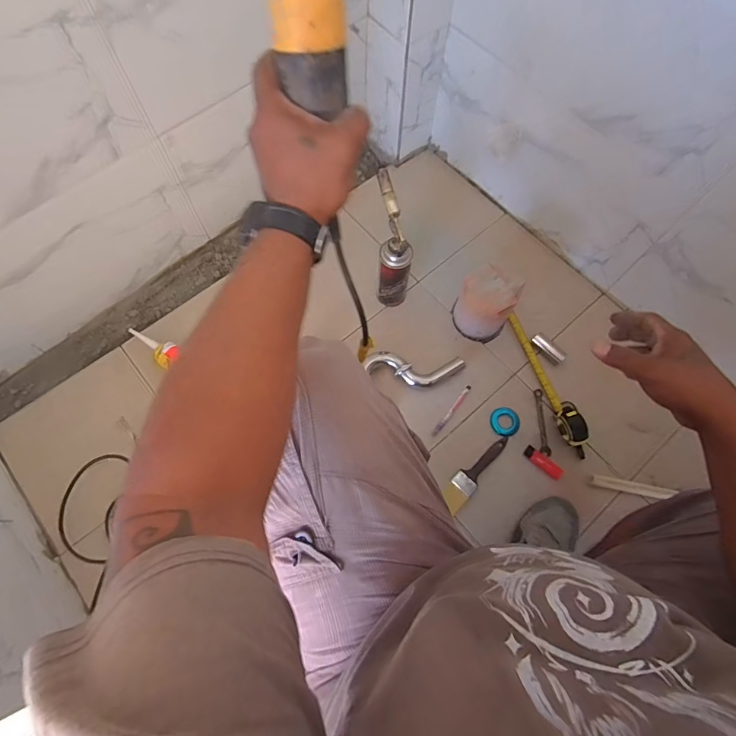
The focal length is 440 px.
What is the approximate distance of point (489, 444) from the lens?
88.8cm

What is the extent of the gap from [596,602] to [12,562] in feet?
2.721

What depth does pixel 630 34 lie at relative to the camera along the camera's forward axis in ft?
2.281

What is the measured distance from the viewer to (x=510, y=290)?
0.835 metres

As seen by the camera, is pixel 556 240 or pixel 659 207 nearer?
pixel 659 207

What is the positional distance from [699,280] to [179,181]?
990 mm

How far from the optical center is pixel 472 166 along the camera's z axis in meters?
1.096

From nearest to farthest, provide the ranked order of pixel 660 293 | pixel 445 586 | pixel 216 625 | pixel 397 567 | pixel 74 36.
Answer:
pixel 216 625
pixel 445 586
pixel 397 567
pixel 74 36
pixel 660 293

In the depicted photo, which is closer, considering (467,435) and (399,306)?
(467,435)

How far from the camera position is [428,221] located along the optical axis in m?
1.055

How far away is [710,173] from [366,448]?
72.3 centimetres

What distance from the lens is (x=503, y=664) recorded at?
256 millimetres

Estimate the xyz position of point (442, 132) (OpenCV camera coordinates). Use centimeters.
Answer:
(18.7, -58.7, 109.6)

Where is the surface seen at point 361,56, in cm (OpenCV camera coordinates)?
(-1.4, -68.9, 97.2)

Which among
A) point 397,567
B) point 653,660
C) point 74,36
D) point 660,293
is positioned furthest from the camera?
point 660,293

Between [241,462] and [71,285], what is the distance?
82.3 cm

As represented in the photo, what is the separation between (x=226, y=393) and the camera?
0.283 m

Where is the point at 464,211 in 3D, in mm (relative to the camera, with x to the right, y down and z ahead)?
(239, -385, 1081)

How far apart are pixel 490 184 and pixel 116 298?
0.918 metres

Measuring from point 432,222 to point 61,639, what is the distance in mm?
1020

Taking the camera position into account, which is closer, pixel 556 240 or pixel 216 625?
pixel 216 625

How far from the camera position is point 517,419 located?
35.68 inches

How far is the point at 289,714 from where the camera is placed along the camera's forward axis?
0.583 feet
